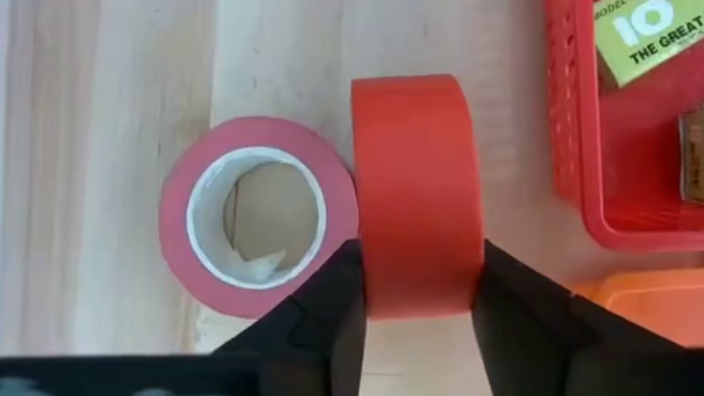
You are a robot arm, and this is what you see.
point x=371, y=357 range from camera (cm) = 16
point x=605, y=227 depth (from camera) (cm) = 10
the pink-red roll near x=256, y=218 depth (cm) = 16
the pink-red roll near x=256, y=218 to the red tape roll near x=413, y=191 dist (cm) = 9
